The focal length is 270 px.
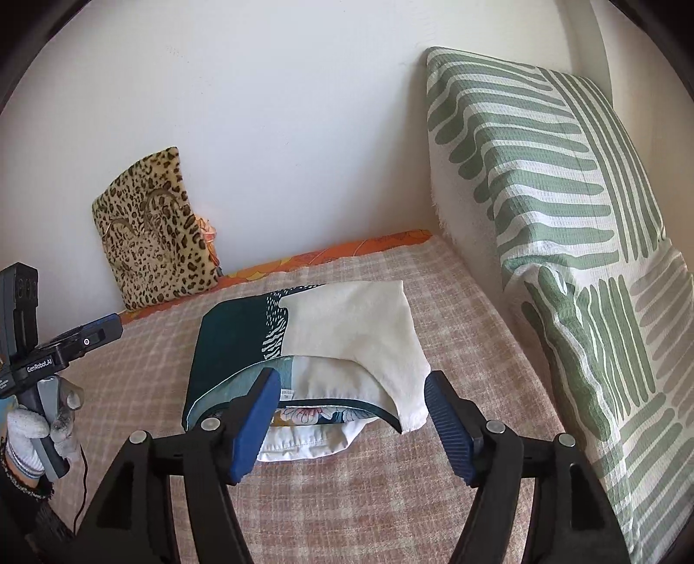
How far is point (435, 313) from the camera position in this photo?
358mm

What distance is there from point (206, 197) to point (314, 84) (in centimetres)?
34.4

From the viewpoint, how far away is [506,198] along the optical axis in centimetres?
33.1

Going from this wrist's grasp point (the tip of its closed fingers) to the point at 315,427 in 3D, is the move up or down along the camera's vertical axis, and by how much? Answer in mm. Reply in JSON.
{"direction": "down", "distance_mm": 87}

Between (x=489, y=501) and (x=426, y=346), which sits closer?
(x=489, y=501)

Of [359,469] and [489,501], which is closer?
[489,501]

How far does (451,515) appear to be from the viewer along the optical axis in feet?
0.547

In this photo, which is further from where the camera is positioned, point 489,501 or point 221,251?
point 221,251

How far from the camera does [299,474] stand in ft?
0.736

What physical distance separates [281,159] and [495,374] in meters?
0.547

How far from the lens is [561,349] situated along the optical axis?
0.248 meters

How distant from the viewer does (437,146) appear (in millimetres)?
442

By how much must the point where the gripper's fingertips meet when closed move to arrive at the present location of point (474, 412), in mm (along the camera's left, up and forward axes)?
(-40, -1, -52)

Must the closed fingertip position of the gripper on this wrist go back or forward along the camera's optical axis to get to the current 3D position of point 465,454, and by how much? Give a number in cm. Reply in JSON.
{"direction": "back", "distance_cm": 6.4}

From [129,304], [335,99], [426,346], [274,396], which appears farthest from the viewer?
[129,304]

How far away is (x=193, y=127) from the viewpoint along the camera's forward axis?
1.362 feet

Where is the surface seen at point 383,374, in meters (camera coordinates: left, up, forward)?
(-0.028, -0.065, 0.230)

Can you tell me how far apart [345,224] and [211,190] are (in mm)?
327

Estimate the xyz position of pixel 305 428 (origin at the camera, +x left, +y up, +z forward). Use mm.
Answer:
(45, -125, 241)

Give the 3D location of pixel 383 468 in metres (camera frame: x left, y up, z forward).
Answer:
(-0.031, -0.159, 0.219)

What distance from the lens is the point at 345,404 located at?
22.0 cm

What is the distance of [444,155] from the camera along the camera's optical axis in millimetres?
439

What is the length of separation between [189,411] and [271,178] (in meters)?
0.481

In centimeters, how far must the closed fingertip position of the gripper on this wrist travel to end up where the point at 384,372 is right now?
11.0

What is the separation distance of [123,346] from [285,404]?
1.688 ft

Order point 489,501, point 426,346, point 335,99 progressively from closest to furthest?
point 489,501, point 426,346, point 335,99

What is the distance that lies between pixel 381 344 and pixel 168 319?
48.4 centimetres
